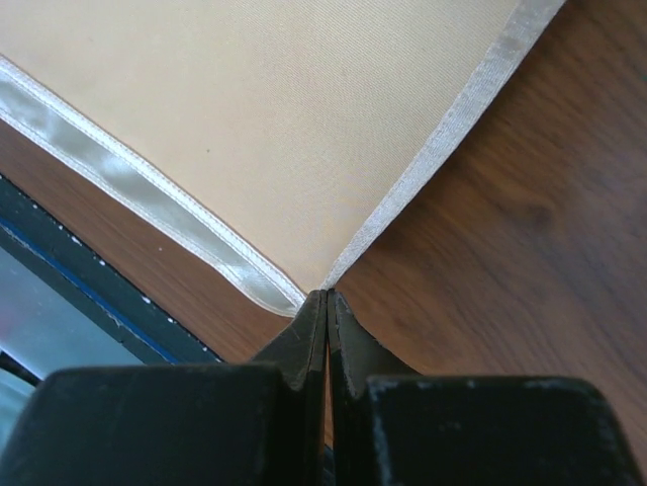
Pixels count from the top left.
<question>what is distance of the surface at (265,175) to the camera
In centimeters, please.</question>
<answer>That's 16.6 centimeters.</answer>
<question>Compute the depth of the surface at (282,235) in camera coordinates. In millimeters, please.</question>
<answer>It's 185 millimeters away.</answer>
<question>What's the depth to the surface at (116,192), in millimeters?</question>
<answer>It's 223 millimeters away.</answer>
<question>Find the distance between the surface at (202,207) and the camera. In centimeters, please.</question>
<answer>It's about 19.8 centimeters away.</answer>
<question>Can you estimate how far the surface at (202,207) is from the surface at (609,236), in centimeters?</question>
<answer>Roughly 16.9 centimeters.</answer>
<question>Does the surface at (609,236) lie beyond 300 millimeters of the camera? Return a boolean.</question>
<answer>False</answer>
